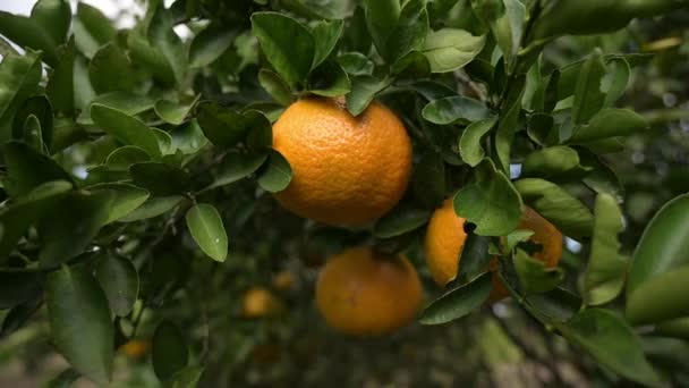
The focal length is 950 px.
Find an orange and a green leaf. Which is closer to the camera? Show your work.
Orange: at (342, 161), depth ≈ 51.0 cm
Green leaf: at (81, 321), depth ≈ 46.1 cm
Comparison: 46.1 < 51.0
Answer: green leaf
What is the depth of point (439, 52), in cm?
51.7
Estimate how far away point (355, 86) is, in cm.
51.9
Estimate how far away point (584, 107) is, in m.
0.480
